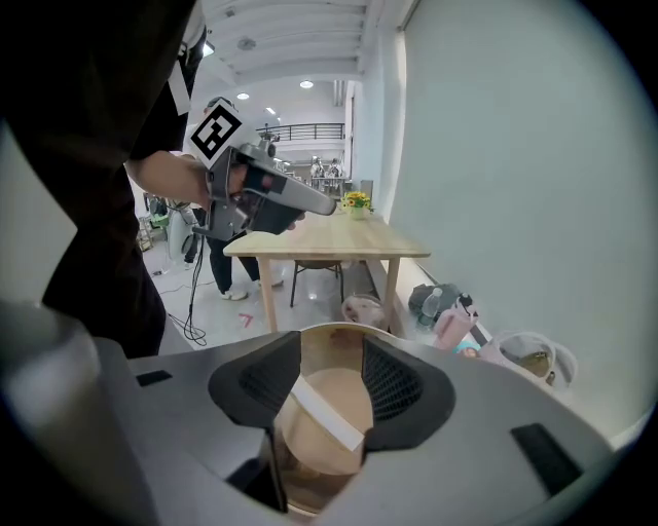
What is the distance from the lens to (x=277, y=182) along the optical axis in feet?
0.449

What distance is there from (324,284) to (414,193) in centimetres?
108.4

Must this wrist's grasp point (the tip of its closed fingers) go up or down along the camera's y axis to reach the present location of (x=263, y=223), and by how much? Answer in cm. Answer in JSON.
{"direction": "up", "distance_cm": 10.0}

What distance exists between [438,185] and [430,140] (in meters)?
0.314

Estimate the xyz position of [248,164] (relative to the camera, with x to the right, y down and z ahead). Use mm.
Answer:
(-87, -98, 136)

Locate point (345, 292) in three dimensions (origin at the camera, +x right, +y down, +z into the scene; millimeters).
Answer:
(123, 303, 1392)

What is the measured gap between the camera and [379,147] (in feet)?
3.774

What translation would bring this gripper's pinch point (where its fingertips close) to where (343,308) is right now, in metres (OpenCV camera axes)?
(0.082, 0.272, 0.880)

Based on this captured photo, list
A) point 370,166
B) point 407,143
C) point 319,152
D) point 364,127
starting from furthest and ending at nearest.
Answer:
point 319,152
point 364,127
point 370,166
point 407,143

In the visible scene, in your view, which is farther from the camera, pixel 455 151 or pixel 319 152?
pixel 319 152

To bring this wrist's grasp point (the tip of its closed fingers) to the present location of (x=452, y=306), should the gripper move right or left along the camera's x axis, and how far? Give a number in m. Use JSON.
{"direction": "right", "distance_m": 0.400}

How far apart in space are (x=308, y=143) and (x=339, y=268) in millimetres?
7207

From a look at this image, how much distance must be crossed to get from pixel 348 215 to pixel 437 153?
0.650 meters

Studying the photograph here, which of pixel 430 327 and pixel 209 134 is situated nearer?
pixel 209 134

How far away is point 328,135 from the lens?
5.754m

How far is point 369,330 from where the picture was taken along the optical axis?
572 millimetres

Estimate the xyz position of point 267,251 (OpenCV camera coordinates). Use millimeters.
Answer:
(-221, -27, 509)

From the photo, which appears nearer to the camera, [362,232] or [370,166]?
[362,232]

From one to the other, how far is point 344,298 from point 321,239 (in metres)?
0.843

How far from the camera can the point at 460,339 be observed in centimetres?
40.0

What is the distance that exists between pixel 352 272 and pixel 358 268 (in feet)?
0.378

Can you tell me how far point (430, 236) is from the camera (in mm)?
838

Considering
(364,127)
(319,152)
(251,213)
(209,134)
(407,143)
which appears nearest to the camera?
(209,134)

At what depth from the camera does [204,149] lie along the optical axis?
4.44 inches

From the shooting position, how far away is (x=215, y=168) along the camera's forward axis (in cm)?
12.4

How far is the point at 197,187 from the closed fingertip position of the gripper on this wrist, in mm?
221

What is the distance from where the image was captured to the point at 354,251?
52.4 centimetres
